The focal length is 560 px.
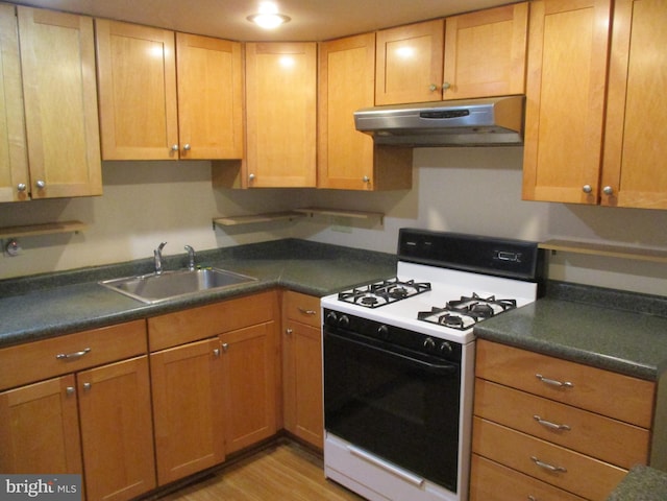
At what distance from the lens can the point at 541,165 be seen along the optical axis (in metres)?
2.19

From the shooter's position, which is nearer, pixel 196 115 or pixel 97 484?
pixel 97 484

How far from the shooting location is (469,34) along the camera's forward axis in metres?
2.36

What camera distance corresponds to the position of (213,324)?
2615mm

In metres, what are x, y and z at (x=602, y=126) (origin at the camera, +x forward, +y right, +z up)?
(2.02, 0.98, 0.45)

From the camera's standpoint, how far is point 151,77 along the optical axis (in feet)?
8.61

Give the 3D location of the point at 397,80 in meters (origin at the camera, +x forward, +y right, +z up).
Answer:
(2.62, 0.30, 0.80)

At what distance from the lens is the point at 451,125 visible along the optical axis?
2.25m

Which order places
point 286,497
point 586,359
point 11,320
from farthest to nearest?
1. point 286,497
2. point 11,320
3. point 586,359

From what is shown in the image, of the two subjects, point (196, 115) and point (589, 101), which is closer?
point (589, 101)

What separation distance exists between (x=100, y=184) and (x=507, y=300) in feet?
6.20

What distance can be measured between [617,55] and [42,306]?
2461mm

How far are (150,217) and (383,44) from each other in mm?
1521

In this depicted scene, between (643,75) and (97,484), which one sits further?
(97,484)

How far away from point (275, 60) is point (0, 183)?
57.6 inches

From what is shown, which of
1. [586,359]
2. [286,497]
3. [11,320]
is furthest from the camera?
[286,497]

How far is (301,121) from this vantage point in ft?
9.84

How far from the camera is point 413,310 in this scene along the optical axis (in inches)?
93.6

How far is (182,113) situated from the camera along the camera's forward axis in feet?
9.01

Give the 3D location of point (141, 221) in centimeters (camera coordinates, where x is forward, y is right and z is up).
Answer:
(299, -104, 15)

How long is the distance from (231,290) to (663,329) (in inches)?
71.3

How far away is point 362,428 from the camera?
2492 mm

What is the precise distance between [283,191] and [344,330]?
4.67 ft
